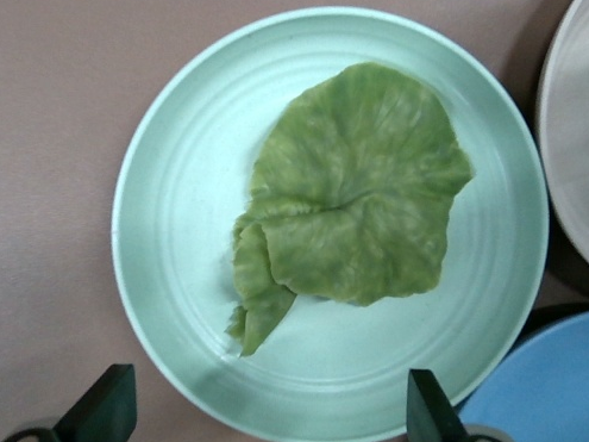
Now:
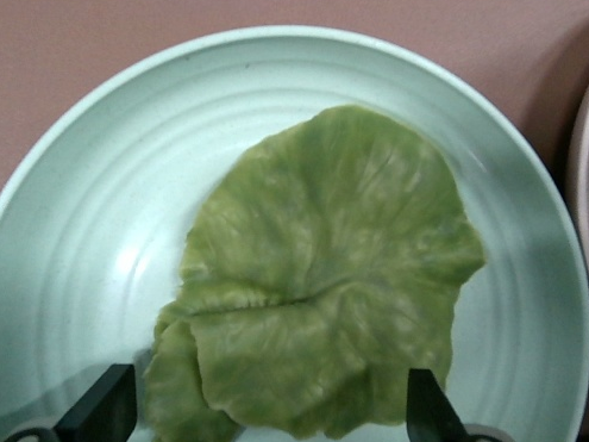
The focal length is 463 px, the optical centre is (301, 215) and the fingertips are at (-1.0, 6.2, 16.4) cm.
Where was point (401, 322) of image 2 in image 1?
[409, 221]
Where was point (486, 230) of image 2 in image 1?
[472, 153]
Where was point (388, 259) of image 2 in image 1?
[398, 176]
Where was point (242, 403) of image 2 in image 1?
[298, 279]
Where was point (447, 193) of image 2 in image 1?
[442, 126]
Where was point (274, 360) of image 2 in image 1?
[319, 249]
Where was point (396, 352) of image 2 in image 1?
[405, 242]
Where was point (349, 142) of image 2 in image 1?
[367, 91]
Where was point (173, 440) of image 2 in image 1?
[252, 306]
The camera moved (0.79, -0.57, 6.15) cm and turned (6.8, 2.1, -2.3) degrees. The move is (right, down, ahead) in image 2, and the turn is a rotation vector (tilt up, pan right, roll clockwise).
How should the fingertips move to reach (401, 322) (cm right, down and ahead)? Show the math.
Match in image 1: (409, 221)
Lens distortion: small
With the camera's turn undone = (409, 221) rotated by (-6.8, -2.1, 2.3) degrees = (391, 280)
Shift in y = 280 - 322 = -42 px
Pixels from centre = 280 - 215 = 65 px
Depth = (focal length * move down - pixels from centre * move ahead) / shift = (463 * (-0.57) - 65 * 6.15) / (-42) = (-263.91 - 399.75) / (-42) = -663.66 / (-42) = 15.8 cm
Right of the camera = (x - centre x) * depth / focal length = (401 - 301) * 15.8 / 463 = 3.4 cm
Down from the camera = (y - centre y) * depth / focal length = (322 - 215) * 15.8 / 463 = 3.7 cm
Offset = (right, down, depth) - fingertips = (3.4, 3.7, 15.8) - (-1.0, 6.2, 16.4) = (4.4, -2.5, -0.6) cm
Between the fingers? no
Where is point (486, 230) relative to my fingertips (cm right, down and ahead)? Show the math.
Match in image 1: (472, 153)
Lens distortion: small
With the camera's turn undone = (472, 153) rotated by (-6.8, -2.1, 2.3) degrees = (453, 215)
Shift in x = 453 - 486 = -33 px
Pixels from centre = 453 - 301 = 152 px
Depth = (focal length * move right - pixels from centre * move ahead) / shift = (463 * 0.79 - 152 * 6.15) / (-33) = (365.77 - 934.8) / (-33) = -569.03 / (-33) = 17.2 cm
Right of the camera = (x - centre x) * depth / focal length = (486 - 301) * 17.2 / 463 = 6.9 cm
Down from the camera = (y - centre y) * depth / focal length = (230 - 215) * 17.2 / 463 = 0.6 cm
Offset = (right, down, depth) - fingertips = (6.9, 0.6, 17.2) - (-1.0, 6.2, 16.4) = (7.9, -5.6, 0.8) cm
Between the fingers? no
